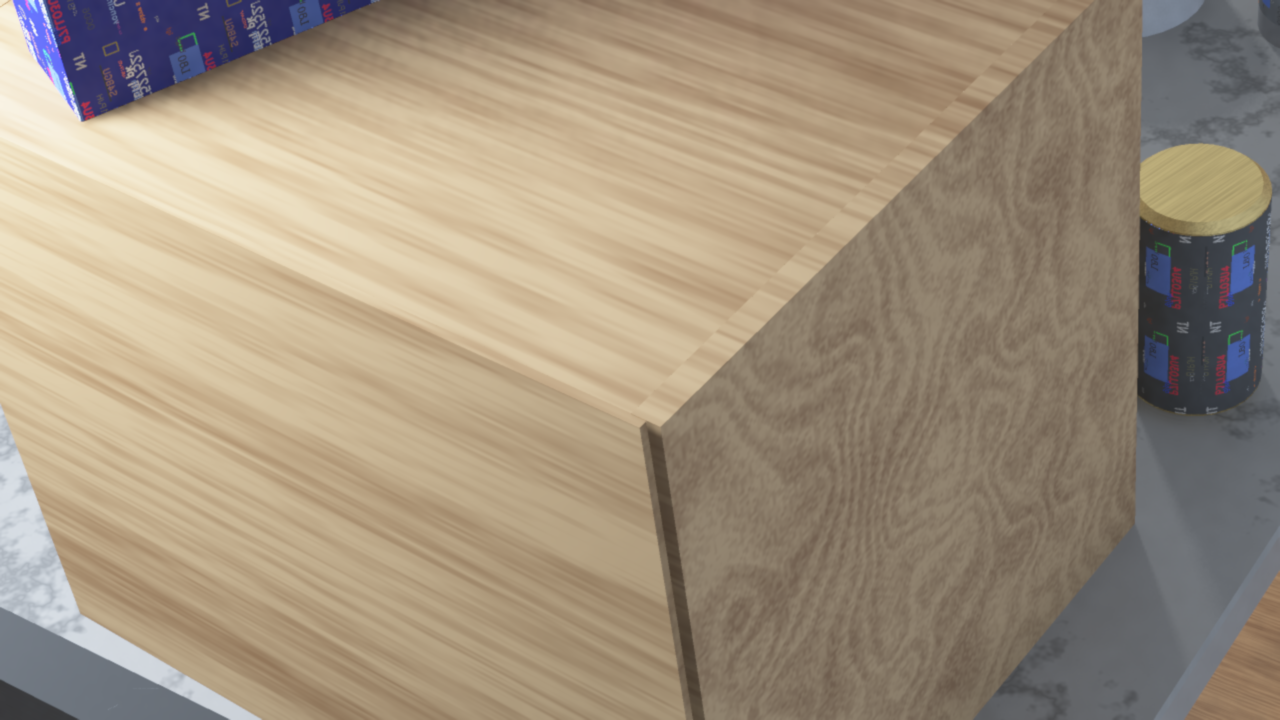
The can at pixel (1201, 278) lies at roughly 121.7cm from the camera.
The surface at (65, 482) has a depth from the camera of 118.4cm.
Of the surface at (699, 458) and the surface at (962, 420), the more distant from the viewpoint is the surface at (962, 420).
From the lens, the surface at (1125, 329) is about 114.1cm away.
The range from the camera to the surface at (1010, 642) is 116.2cm.
The camera is separated from the surface at (1112, 374) by 114.7cm.
The camera sees the surface at (134, 525) at a depth of 116.4cm.
The segment joining the surface at (1125, 329) and the can at pixel (1201, 278) has a length of 9.3cm.
